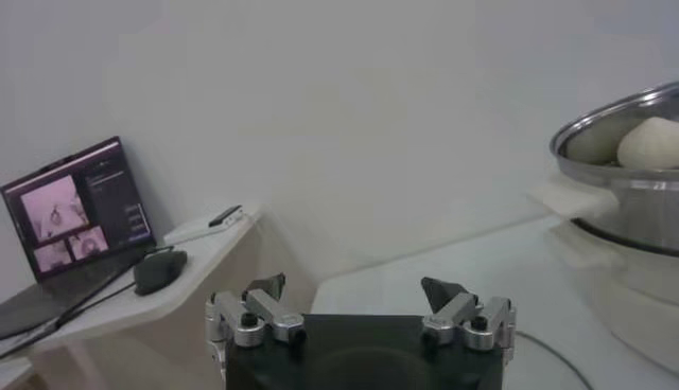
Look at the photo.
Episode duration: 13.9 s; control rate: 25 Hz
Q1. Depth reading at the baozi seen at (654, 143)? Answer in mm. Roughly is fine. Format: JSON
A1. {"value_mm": 380}

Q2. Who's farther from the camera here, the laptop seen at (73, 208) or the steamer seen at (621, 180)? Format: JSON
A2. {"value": "laptop"}

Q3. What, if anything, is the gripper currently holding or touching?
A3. Nothing; it is empty.

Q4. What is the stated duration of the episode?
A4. 13.9 s

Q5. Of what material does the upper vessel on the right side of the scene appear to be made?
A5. The upper vessel appears to be made of shiny metal.

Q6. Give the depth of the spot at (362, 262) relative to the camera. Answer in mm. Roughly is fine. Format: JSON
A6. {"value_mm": 751}

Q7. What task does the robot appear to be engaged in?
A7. The robot appears to be performing a food-handling task involving a pale, rounded item in a metal vessel.

